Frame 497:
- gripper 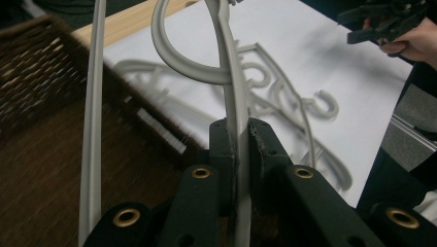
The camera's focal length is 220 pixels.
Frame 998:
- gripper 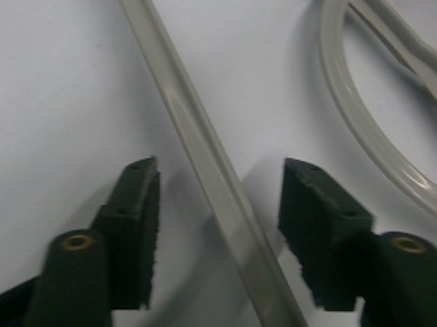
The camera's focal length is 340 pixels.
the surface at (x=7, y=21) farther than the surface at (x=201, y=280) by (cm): 2.8
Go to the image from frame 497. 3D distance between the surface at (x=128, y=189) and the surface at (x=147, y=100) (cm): 13.3
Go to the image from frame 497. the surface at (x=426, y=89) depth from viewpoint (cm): 128.6
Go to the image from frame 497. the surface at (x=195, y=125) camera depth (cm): 36.8
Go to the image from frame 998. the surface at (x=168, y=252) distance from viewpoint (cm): 10.9
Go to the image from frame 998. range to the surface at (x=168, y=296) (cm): 10.4
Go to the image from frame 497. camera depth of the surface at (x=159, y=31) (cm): 13.7
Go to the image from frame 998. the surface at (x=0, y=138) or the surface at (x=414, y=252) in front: surface at (x=414, y=252)
